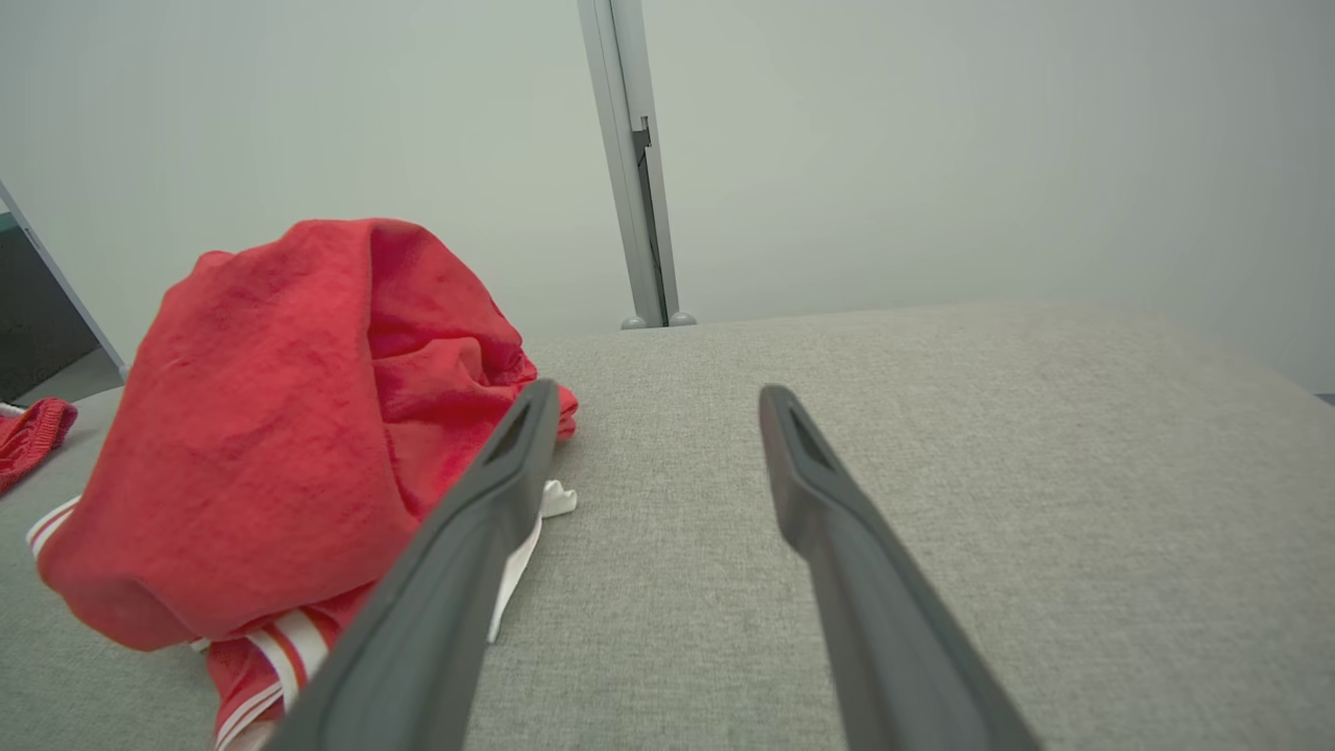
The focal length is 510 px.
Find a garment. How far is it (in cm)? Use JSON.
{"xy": [272, 416], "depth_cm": 15.9}
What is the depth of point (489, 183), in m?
0.651
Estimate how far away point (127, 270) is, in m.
0.784
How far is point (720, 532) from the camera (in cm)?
22.2
